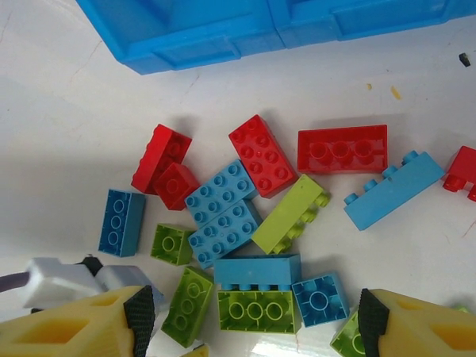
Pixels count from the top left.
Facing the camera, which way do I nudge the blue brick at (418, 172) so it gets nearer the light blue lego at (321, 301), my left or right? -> right
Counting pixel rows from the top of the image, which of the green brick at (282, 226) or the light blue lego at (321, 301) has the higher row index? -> the light blue lego
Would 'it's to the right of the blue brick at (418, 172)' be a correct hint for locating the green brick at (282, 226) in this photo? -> no
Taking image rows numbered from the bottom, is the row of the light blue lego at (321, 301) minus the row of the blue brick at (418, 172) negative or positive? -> negative
